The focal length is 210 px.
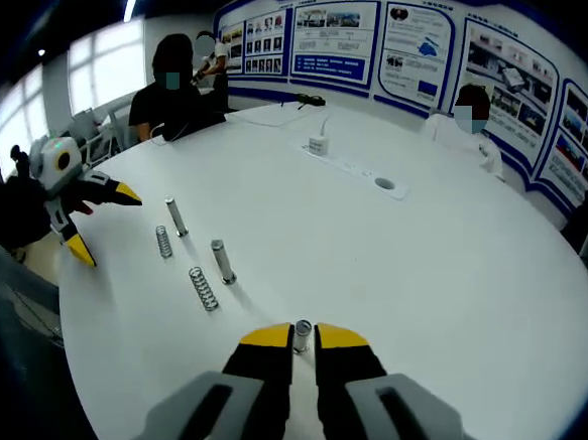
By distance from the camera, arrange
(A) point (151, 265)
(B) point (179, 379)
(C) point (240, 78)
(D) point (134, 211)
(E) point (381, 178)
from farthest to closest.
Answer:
1. (C) point (240, 78)
2. (E) point (381, 178)
3. (D) point (134, 211)
4. (A) point (151, 265)
5. (B) point (179, 379)

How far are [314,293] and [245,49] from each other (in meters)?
4.006

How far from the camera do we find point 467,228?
301mm

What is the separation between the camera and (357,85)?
187.6cm

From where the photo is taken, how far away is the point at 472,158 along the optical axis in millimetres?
653

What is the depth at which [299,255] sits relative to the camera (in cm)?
24.8

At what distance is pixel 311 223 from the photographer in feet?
0.955

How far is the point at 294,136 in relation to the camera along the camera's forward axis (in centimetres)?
54.9

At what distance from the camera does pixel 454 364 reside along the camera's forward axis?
0.134m

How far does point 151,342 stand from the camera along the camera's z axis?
150mm

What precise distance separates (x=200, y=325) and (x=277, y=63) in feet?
10.800

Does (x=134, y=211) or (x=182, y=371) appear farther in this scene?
(x=134, y=211)

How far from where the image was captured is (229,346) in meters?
0.162

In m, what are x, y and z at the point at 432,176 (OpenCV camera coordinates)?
(0.340, -0.110, 0.438)

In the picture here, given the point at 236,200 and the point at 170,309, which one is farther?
the point at 236,200

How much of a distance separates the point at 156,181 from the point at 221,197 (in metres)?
0.177

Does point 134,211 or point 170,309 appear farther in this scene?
point 134,211

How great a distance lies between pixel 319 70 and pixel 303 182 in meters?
2.466

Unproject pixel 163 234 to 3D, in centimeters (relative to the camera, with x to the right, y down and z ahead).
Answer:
(-17.6, 1.8, 24.9)

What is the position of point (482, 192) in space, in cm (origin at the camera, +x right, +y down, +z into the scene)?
(52.7, -8.1, 41.9)

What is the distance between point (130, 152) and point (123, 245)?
0.460 meters

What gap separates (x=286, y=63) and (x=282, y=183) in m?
2.895

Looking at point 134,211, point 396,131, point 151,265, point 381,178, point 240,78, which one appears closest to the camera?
point 151,265
